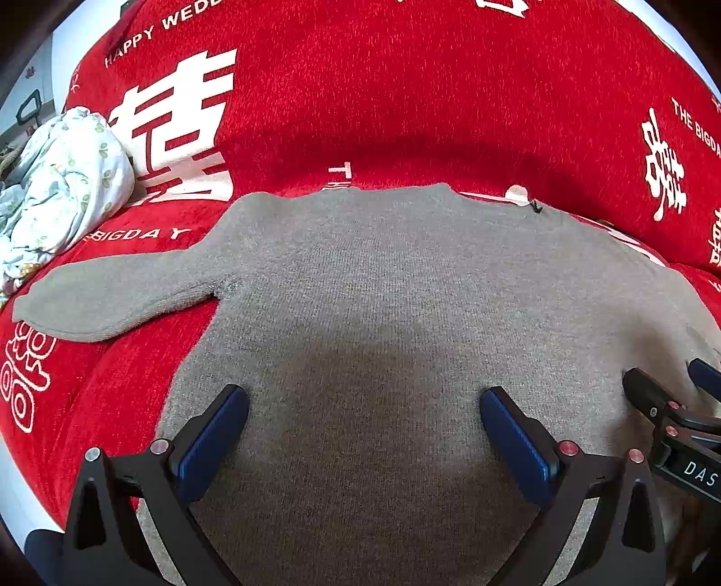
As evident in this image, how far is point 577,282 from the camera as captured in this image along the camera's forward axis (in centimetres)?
16.5

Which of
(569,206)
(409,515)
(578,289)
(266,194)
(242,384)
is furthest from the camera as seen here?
(569,206)

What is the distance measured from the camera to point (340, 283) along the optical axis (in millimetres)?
159

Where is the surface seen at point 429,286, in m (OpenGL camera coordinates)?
(0.039, 0.013, -0.159)

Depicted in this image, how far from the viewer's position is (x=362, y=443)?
0.311 feet

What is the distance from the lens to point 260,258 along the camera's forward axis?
17.6 cm

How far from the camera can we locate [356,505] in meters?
0.078

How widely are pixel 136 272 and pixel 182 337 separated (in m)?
0.143

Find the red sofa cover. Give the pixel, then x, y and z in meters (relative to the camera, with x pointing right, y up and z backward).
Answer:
(405,90), at (0.050, 0.257, -0.253)

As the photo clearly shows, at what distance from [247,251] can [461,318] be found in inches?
5.80

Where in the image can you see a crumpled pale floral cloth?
[59,189]

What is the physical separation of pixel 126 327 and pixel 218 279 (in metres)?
0.090

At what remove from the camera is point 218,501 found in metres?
0.074

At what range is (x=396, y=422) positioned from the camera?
0.330ft

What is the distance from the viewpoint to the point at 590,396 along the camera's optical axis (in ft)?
0.325

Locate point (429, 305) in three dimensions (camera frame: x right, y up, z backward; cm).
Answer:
(3.6, 0.1, -14.7)

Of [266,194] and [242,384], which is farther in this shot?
[266,194]

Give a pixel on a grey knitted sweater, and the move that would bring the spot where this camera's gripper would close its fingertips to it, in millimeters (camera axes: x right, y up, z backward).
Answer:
[383, 288], offset (12, 46, -26)

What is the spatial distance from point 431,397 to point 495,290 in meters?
0.086

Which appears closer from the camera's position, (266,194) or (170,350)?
(170,350)
